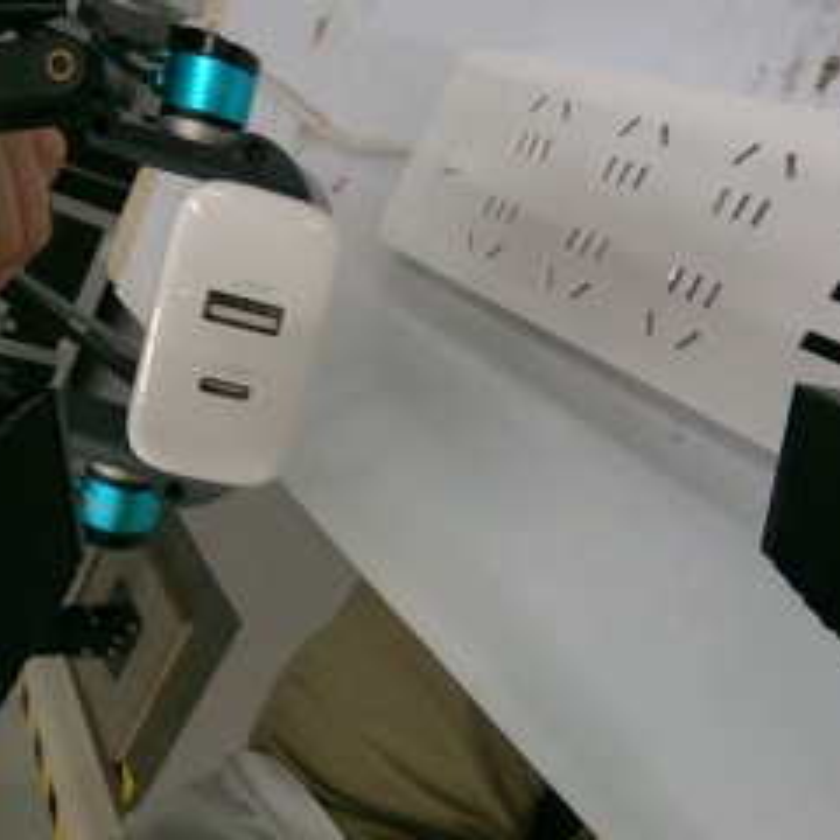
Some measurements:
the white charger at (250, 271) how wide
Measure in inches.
1.0 inches.
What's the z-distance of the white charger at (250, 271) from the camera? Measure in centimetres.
11.7 centimetres.
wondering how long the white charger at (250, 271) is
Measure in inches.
1.9 inches.
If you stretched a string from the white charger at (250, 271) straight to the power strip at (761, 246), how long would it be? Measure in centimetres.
16.0 centimetres.
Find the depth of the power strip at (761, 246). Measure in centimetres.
20.8 centimetres.
